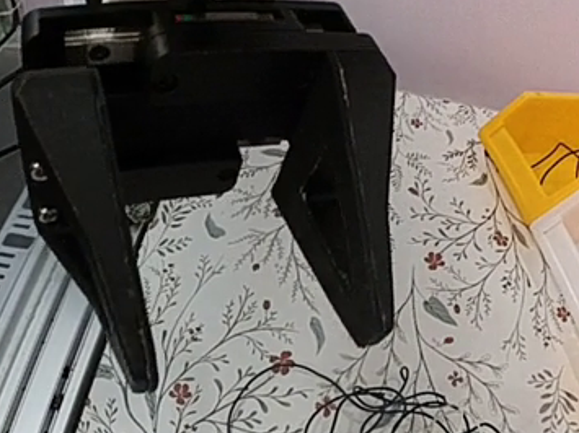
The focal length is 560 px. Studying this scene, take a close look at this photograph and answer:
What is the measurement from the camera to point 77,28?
0.14 m

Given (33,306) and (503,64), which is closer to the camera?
(33,306)

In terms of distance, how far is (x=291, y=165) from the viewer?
7.22 inches

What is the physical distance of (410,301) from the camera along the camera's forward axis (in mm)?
441

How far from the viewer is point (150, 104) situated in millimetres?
145

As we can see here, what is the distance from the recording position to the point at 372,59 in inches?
6.02

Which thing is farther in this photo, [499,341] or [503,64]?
[503,64]

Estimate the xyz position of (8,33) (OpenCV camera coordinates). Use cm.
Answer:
(-36.9, -25.2, 65.1)

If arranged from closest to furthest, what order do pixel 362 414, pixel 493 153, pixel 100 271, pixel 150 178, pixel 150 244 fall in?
pixel 100 271 < pixel 150 178 < pixel 362 414 < pixel 150 244 < pixel 493 153

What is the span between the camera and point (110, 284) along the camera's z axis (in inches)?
4.52

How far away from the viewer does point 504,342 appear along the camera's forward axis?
16.60 inches

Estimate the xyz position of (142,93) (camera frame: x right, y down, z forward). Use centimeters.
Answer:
(-4.0, -3.4, 14.7)

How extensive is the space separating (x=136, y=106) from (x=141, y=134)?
1.3 cm

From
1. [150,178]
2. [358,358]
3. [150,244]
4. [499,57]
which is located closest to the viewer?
[150,178]

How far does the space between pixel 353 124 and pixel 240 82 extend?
0.03m

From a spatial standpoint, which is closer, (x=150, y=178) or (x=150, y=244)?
(x=150, y=178)

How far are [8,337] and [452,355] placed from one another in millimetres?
348

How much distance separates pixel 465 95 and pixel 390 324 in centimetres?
60.8

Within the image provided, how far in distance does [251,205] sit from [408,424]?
23.1 centimetres

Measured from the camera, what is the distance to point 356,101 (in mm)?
147

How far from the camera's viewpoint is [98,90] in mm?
122

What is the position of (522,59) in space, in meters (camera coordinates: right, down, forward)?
(0.288, -0.194, 0.627)

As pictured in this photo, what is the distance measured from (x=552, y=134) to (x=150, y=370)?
1.795 feet
